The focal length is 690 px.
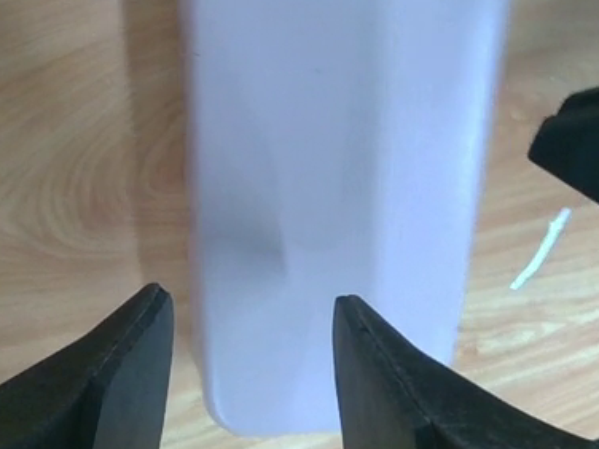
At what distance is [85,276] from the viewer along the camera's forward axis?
0.184m

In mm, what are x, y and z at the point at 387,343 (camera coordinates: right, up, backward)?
(14, -19, -112)

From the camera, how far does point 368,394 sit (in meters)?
0.100

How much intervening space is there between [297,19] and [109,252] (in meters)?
0.082

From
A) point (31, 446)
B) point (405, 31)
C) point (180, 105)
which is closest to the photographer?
point (31, 446)

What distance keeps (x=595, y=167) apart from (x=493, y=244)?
70mm

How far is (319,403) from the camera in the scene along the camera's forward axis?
0.191 m

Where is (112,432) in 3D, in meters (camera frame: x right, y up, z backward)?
(-0.024, -0.027, -0.087)

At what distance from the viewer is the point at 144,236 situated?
0.186 meters

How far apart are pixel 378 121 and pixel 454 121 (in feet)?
0.063

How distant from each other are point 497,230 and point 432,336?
0.207ft

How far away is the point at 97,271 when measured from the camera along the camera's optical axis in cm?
18.5

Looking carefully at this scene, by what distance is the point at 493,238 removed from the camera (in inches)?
9.36

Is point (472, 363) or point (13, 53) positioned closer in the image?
point (13, 53)

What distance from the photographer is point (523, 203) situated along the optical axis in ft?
0.777

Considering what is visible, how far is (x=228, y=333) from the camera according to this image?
0.575ft

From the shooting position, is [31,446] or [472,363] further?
[472,363]

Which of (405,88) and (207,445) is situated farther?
(207,445)

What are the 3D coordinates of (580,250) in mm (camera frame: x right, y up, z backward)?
(102, -10, -258)

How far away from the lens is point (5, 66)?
0.505 feet

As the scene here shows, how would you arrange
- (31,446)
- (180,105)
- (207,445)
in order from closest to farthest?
(31,446) < (180,105) < (207,445)

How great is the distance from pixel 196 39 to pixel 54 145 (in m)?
0.049

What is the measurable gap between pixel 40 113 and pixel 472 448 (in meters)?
0.131
